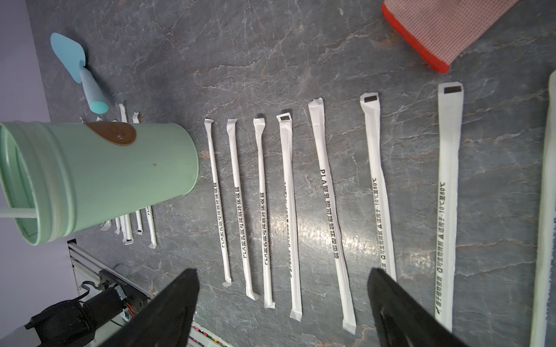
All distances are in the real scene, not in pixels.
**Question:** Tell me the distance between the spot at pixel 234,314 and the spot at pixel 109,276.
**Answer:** 40.8 centimeters

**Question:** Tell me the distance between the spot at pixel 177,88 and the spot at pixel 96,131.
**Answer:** 11.5 centimeters

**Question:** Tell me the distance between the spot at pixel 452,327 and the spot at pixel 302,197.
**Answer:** 16.9 centimeters

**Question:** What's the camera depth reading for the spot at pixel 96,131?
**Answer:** 20.5 centimeters

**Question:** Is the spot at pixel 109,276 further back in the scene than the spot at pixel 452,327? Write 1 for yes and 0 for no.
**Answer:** 1

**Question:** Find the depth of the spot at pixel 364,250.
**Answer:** 20.0 centimeters

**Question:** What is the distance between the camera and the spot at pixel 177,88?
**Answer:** 28.3 centimeters

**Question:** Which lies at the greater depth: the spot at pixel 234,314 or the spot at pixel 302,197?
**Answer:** the spot at pixel 234,314

